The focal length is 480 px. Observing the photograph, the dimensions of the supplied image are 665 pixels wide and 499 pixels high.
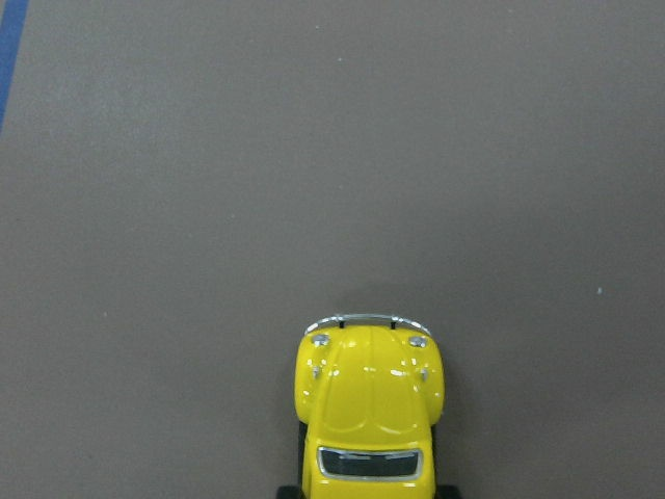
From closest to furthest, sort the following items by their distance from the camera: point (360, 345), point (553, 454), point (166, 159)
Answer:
point (360, 345) < point (553, 454) < point (166, 159)

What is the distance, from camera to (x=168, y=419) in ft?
0.578

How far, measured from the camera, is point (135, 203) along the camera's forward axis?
0.624ft

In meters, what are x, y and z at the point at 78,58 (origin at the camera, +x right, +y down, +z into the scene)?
(-0.106, -0.081, 0.201)

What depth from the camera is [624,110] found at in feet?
0.635

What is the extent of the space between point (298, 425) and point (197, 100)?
0.439ft

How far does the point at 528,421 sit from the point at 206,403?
0.117m

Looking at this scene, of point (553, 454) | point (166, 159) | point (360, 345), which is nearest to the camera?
point (360, 345)

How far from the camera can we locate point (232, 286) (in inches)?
7.24

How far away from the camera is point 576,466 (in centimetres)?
17.1

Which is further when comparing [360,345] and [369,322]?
[369,322]

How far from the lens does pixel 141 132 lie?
19.5 centimetres

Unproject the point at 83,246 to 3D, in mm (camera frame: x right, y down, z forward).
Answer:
(-97, -2, 187)

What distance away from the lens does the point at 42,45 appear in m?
0.203

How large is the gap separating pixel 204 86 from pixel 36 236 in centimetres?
8.9

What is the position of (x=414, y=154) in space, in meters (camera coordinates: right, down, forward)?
(0.032, -0.039, 0.192)

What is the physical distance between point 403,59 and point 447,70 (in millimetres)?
18

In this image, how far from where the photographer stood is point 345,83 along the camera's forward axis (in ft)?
0.648

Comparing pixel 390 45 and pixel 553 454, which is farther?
pixel 390 45

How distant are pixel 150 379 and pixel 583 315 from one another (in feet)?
0.534

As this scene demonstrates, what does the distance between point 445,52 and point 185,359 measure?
0.160 metres

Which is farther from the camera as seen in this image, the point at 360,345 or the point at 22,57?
the point at 22,57

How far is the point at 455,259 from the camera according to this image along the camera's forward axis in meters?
0.184
